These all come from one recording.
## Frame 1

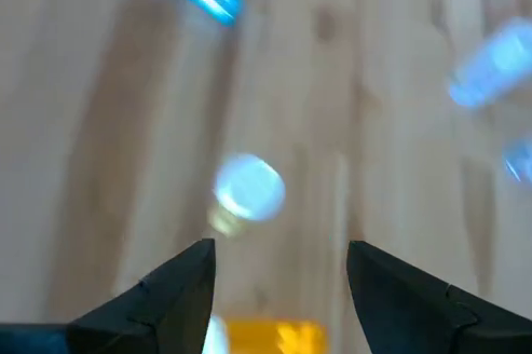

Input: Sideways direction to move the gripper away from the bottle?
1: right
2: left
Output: 2
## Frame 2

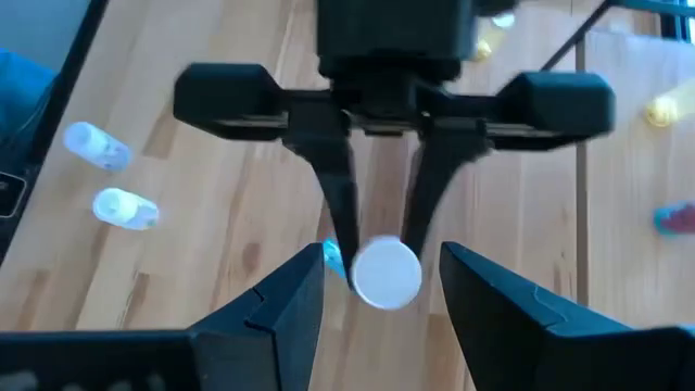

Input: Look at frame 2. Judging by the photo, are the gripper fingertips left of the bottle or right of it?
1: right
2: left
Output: 1
